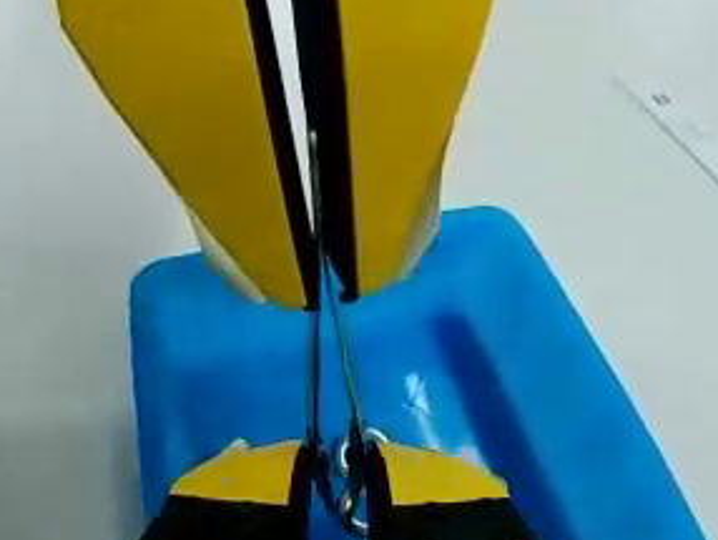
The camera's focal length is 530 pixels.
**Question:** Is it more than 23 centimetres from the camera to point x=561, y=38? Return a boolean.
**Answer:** True

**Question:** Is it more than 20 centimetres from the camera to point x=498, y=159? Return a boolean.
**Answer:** True

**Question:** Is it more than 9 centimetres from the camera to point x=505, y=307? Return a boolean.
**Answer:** True

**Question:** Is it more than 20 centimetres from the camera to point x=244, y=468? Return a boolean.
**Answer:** False

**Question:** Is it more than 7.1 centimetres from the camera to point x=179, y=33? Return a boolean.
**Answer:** False

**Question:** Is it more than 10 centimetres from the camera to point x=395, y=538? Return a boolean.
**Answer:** False

